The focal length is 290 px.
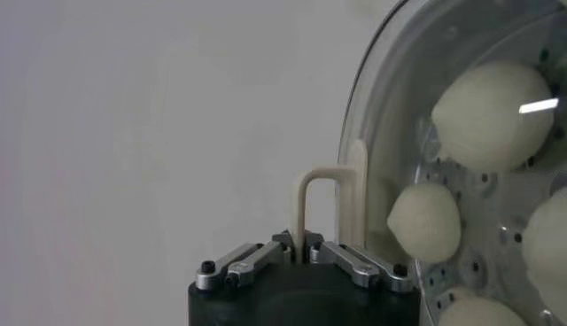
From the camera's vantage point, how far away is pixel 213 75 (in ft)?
1.697

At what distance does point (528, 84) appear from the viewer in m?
0.171

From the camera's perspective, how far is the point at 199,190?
1.727ft

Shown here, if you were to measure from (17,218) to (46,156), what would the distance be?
11.5 cm

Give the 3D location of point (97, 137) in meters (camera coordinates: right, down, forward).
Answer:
(-0.326, -0.046, 0.505)

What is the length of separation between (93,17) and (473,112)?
1.959ft

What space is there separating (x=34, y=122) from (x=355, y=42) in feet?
1.907

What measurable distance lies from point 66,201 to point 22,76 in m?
0.225

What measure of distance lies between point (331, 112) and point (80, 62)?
17.75 inches

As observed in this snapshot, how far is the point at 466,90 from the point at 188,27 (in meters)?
0.476

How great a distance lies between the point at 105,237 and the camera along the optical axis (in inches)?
19.96

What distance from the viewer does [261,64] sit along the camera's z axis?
52.4 centimetres

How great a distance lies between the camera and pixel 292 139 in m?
0.535

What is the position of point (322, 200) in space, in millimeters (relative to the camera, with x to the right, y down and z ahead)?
(71, 68, 541)

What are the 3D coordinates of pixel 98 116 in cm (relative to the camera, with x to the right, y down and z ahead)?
(-32.5, -8.3, 50.5)

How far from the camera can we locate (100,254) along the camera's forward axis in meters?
0.506

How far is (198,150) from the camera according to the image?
52.2cm

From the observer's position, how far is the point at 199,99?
0.516 metres
